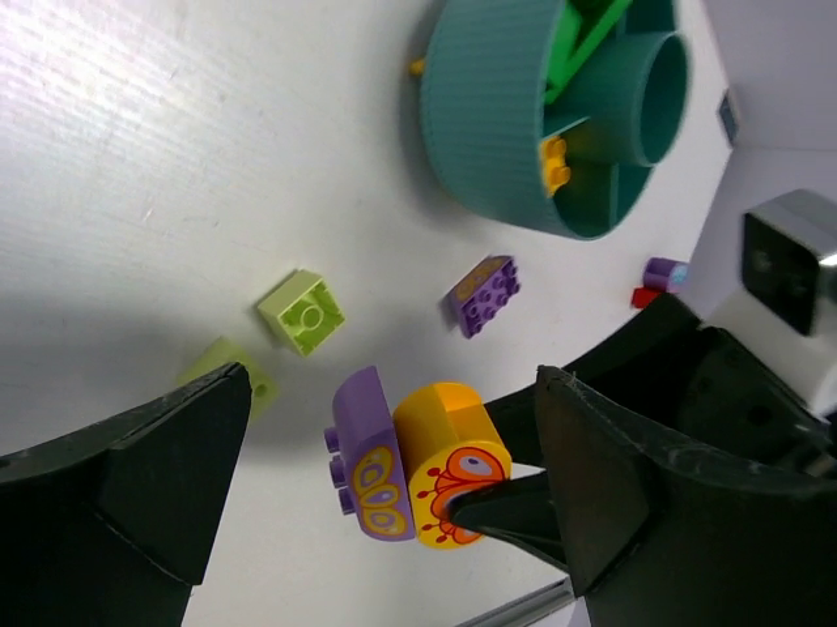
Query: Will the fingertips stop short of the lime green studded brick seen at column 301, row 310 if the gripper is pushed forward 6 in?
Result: No
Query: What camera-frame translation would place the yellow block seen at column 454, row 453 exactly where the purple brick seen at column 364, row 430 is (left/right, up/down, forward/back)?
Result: Left 1.2 in, up 0.4 in and back 0.2 in
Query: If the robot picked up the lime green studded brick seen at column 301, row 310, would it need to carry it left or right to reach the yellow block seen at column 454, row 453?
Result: Right
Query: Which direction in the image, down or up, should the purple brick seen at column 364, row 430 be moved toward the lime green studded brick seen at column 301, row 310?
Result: Up
